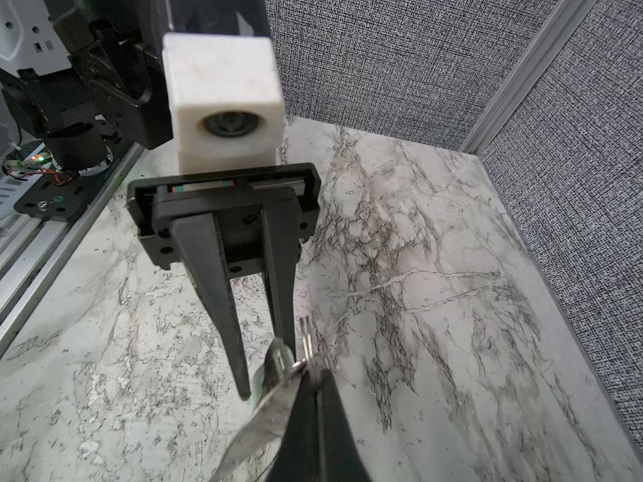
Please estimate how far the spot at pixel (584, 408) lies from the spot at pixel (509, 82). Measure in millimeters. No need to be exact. ~599 mm
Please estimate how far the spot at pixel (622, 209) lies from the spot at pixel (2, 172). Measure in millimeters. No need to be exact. ~900 mm
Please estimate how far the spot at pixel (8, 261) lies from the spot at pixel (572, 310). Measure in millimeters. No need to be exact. ~795 mm
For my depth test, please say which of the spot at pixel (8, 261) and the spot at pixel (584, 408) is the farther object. The more distant is the spot at pixel (584, 408).
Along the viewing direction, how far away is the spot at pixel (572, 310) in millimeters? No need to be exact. Estimated at 457 mm.
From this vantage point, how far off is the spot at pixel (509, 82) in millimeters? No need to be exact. 605 mm, roughly.
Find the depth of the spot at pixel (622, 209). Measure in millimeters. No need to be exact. Maybe 413 mm.
